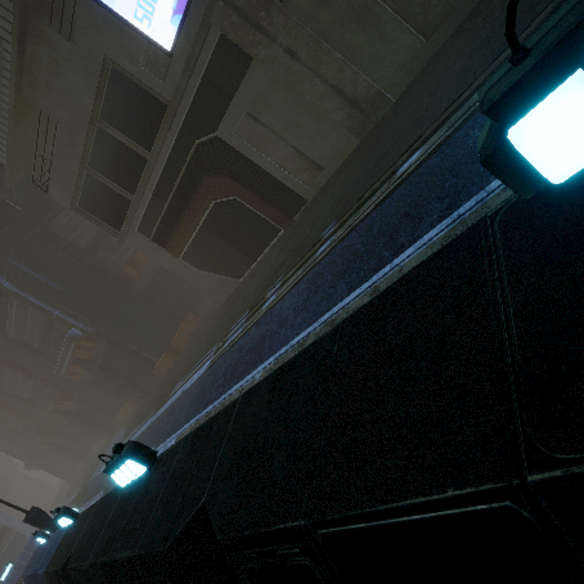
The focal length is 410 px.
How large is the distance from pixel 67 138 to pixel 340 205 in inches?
496

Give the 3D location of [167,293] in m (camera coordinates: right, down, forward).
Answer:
(-8.82, 0.20, 28.34)

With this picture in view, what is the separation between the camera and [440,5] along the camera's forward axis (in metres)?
12.0

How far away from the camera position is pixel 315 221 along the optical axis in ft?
45.6

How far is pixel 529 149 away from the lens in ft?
4.82

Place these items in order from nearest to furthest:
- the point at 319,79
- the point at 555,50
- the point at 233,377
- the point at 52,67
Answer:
the point at 555,50 < the point at 233,377 < the point at 319,79 < the point at 52,67

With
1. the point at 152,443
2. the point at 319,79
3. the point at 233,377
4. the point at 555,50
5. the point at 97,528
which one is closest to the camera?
the point at 555,50

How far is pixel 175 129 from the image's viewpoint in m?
15.9

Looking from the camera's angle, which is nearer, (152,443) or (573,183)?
(573,183)

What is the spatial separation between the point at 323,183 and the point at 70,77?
33.9ft

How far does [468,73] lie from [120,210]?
15.8m

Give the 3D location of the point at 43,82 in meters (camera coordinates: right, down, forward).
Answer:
(-9.71, -8.07, 15.77)

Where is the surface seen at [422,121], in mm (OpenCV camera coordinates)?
(2968, -3910, 10180)

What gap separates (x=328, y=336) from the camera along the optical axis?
2.56 meters

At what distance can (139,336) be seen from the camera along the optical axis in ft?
85.9

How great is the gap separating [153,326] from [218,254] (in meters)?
9.66

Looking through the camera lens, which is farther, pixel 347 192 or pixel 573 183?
pixel 347 192

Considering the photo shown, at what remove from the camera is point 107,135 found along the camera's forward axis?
668 inches

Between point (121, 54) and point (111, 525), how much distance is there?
49.8ft

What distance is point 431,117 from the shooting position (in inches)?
385

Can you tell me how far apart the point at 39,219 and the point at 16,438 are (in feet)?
126

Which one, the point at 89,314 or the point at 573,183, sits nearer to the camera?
the point at 573,183

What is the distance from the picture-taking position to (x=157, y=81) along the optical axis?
14.9 meters
